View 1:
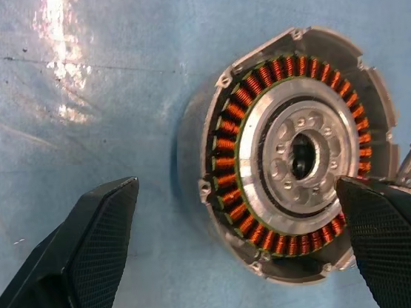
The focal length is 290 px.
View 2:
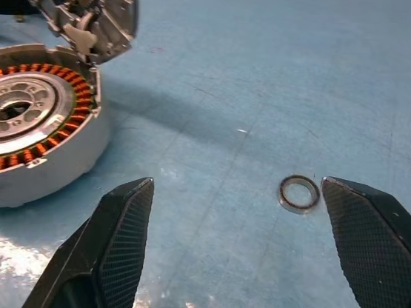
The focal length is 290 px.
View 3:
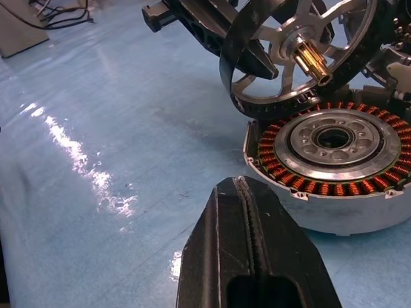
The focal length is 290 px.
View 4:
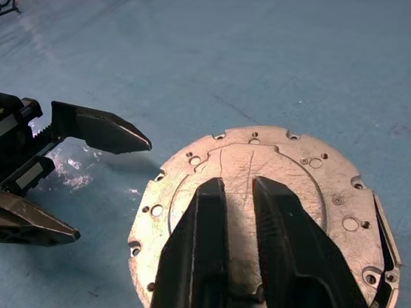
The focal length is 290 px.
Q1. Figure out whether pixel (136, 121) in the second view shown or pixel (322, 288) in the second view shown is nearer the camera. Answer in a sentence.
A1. Between pixel (322, 288) in the second view shown and pixel (136, 121) in the second view shown, the lens is nearest to pixel (322, 288) in the second view shown.

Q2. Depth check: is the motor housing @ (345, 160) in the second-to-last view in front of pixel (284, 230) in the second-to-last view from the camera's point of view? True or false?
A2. false

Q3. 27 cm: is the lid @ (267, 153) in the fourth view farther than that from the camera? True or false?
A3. false

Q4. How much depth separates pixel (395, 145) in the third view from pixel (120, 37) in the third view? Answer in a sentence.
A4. Along the optical axis, pixel (120, 37) in the third view is offset behind pixel (395, 145) in the third view by 41.1 cm.

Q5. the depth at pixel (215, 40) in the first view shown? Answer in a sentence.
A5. Measured from the camera, pixel (215, 40) in the first view shown is 13.6 cm away.

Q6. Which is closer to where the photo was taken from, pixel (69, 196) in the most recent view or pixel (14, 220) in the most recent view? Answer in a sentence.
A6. Between pixel (69, 196) in the most recent view and pixel (14, 220) in the most recent view, the one that comes first in depth is pixel (14, 220) in the most recent view.

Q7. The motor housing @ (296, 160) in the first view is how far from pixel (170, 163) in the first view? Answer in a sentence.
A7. Pixel (170, 163) in the first view and the motor housing @ (296, 160) in the first view sit about 5.5 cm from each other.

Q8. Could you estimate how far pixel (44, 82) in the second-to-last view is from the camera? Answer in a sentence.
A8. The distance between the lens and pixel (44, 82) in the second-to-last view is 47.2 cm.

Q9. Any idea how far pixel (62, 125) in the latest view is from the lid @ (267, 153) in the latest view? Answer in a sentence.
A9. The estimated distance from the lid @ (267, 153) in the latest view to pixel (62, 125) in the latest view is 15.0 cm.

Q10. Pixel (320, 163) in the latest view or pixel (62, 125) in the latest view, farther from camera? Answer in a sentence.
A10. Of pixel (320, 163) in the latest view and pixel (62, 125) in the latest view, the more distant from the viewpoint is pixel (62, 125) in the latest view.

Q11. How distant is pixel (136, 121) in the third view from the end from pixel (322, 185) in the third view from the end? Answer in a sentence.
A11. The straight-line distance between pixel (322, 185) in the third view from the end and pixel (136, 121) in the third view from the end is 11.8 cm.

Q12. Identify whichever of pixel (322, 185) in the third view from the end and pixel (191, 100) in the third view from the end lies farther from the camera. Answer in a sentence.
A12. Of the pair pixel (322, 185) in the third view from the end and pixel (191, 100) in the third view from the end, the one farther out is pixel (191, 100) in the third view from the end.

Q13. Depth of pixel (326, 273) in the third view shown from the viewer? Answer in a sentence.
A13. The depth of pixel (326, 273) in the third view shown is 6.3 cm.

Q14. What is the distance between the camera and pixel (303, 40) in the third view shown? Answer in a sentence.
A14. Pixel (303, 40) in the third view shown appears at a camera distance of 14.0 cm.

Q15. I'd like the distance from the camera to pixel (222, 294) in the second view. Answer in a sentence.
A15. Looking through the camera, pixel (222, 294) in the second view is about 12.4 cm away.

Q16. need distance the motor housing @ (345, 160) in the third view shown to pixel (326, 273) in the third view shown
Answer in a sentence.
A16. The direct distance between the motor housing @ (345, 160) in the third view shown and pixel (326, 273) in the third view shown works out to 8.8 cm.

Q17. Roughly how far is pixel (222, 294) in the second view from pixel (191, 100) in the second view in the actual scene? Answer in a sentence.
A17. In the real scene, pixel (222, 294) in the second view and pixel (191, 100) in the second view are separated by 11.9 cm, point to point.

